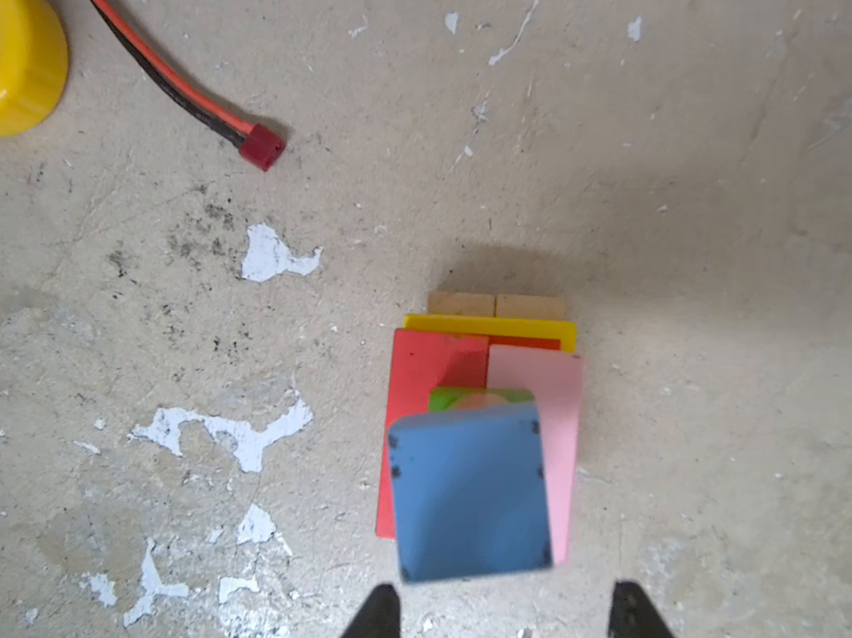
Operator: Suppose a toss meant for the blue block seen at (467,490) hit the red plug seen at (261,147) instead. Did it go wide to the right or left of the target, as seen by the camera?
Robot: Left.
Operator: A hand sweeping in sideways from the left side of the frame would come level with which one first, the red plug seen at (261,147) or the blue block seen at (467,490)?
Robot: The red plug.
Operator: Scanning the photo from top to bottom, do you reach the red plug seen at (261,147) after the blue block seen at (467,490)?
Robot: No.
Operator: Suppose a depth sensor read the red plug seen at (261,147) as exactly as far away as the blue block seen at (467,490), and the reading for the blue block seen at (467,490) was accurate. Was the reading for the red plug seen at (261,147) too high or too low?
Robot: Too low.
